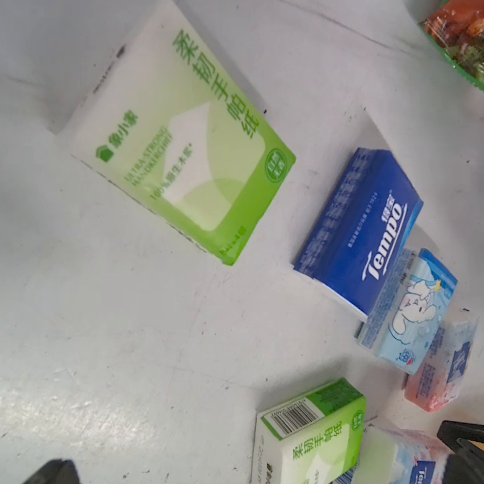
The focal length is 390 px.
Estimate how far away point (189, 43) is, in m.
0.121
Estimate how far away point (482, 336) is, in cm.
41.5
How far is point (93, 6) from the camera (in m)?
0.127
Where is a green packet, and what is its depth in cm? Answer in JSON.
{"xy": [167, 128], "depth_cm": 12.3}
